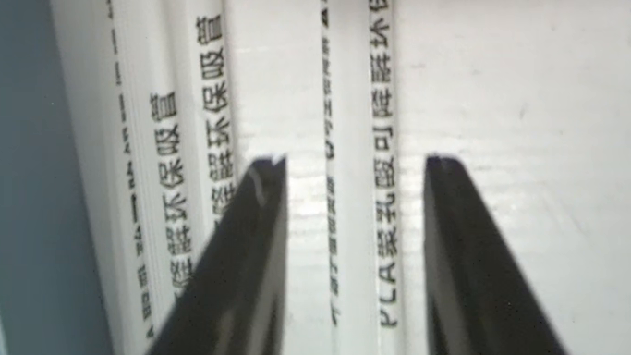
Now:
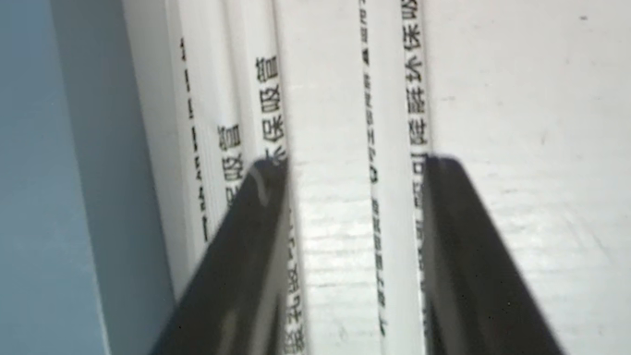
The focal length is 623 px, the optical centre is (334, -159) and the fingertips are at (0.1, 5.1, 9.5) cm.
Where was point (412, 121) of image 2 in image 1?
[376, 91]
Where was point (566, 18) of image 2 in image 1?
out of view
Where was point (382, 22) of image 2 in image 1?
out of view
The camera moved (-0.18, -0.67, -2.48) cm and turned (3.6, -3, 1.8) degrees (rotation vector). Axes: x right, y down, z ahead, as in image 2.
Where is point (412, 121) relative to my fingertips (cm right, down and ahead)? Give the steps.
Match in image 1: (376, 91)
Lens distortion: small, but non-square pixels can throw off triangulation
Depth ≈ 16.2 cm
Right of the camera ≈ 2.0 cm
Down from the camera ≈ 6.8 cm
Offset = (right, down, depth) - fingertips = (2.0, 6.8, 16.2) - (0.1, 5.1, 9.5) = (1.9, 1.7, 6.7) cm
Between the fingers? no
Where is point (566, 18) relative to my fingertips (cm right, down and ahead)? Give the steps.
Match in image 1: out of view, so can't triangulate
Depth ≈ 15.8 cm
Right of the camera ≈ 5.9 cm
Down from the camera ≈ 4.2 cm
Offset = (right, down, depth) - fingertips = (5.9, 4.2, 15.8) - (0.1, 5.1, 9.5) = (5.8, -0.9, 6.3) cm
Between the fingers? no
